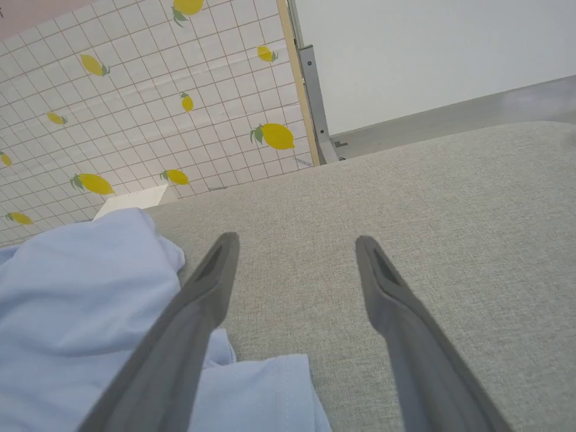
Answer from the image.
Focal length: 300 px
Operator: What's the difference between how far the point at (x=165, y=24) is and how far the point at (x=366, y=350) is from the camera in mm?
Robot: 482
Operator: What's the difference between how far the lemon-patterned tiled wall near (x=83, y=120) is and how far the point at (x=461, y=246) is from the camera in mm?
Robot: 563
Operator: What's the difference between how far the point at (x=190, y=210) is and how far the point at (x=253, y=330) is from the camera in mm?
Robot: 151
